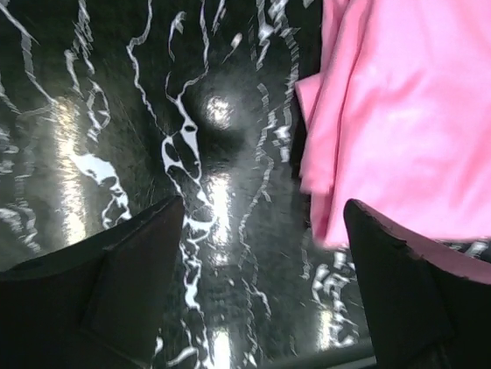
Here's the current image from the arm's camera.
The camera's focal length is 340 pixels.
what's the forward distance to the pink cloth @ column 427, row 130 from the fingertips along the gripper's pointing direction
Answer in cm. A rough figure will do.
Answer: 10 cm
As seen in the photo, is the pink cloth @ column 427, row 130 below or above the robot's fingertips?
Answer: above
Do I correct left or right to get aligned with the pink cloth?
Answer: right
